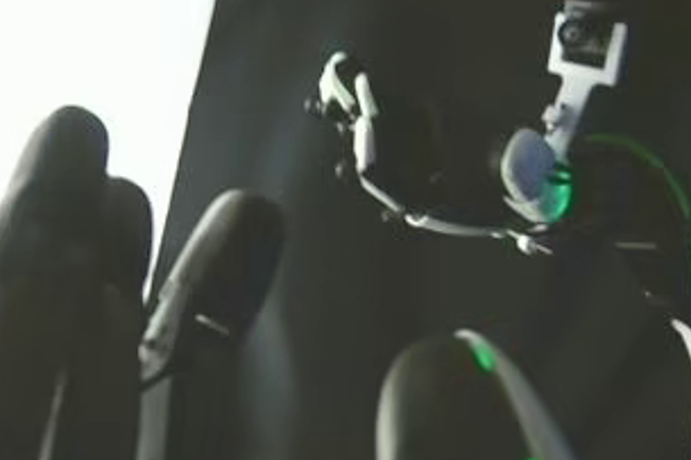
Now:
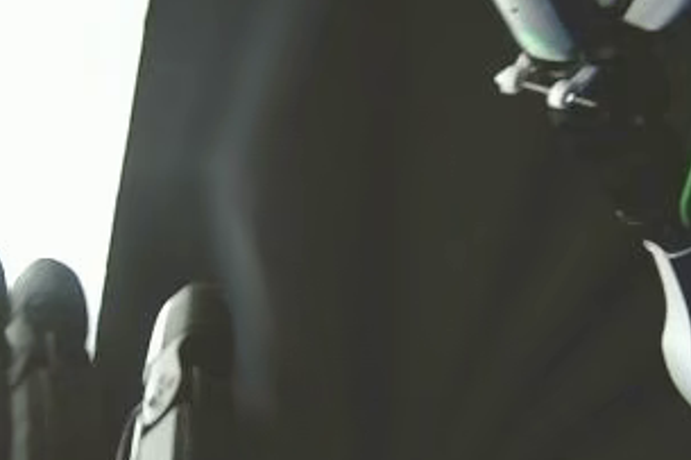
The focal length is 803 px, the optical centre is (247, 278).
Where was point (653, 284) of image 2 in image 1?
[683, 363]
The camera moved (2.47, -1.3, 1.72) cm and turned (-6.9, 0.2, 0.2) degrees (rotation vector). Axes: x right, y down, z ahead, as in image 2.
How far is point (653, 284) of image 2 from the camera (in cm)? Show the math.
Same point in image 1: (683, 363)
Lens distortion: too large to triangulate
Depth ≈ 70.5 cm
